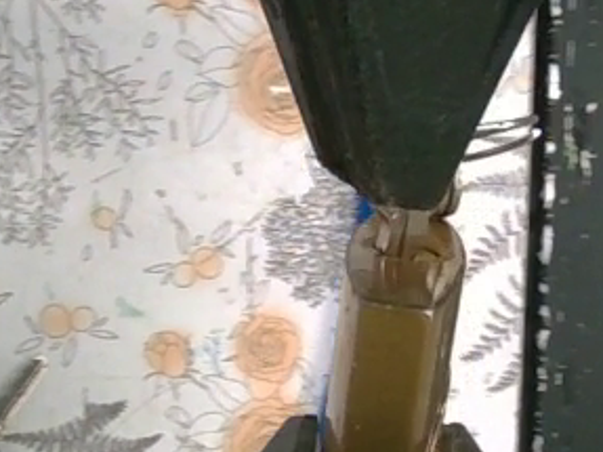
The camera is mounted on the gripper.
1. What distance separates the spot at pixel 351,312 from the camera? [cm] No need to be exact.
10
2. Need depth of the spot at pixel 215,1 from the camera. [cm] No need to be exact.
36
3. What's the range from the camera to the spot at pixel 139,196? [cm] No need to be exact.
36
4. Give the depth of the spot at pixel 356,326 relative to the camera. [cm] No need to be exact.
10
